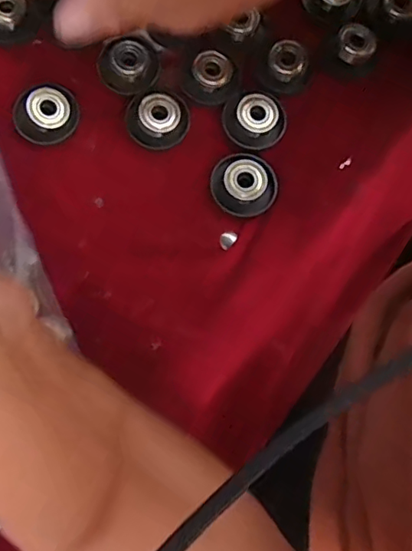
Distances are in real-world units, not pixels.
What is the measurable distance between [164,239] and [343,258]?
117 millimetres

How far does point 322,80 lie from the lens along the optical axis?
291 mm

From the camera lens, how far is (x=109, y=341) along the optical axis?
262 mm

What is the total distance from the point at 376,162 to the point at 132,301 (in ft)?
0.491

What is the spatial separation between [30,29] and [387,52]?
19.6 cm

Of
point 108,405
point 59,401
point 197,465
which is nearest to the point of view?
point 59,401

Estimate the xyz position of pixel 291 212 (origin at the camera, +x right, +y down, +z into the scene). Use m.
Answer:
(0.043, -0.033, 0.280)

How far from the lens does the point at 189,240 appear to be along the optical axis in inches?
10.73

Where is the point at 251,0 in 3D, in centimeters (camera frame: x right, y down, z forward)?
(1.9, -11.7, 22.4)

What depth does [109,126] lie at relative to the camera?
0.278 metres

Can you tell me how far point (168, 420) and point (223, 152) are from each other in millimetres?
135

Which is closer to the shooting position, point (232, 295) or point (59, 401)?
point (59, 401)

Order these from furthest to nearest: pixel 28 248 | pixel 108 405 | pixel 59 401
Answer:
pixel 28 248 > pixel 108 405 > pixel 59 401

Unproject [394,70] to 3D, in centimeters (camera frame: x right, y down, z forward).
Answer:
(10.4, -11.4, 30.0)

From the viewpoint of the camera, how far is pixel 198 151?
11.02 inches

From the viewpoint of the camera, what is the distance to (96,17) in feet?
0.740

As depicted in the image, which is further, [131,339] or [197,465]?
[131,339]

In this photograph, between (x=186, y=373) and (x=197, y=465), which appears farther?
(x=186, y=373)

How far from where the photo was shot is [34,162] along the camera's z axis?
26.8cm

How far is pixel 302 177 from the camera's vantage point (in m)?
0.280

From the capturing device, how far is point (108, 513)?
0.587ft

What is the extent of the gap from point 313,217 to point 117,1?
0.470 feet

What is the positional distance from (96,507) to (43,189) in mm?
155
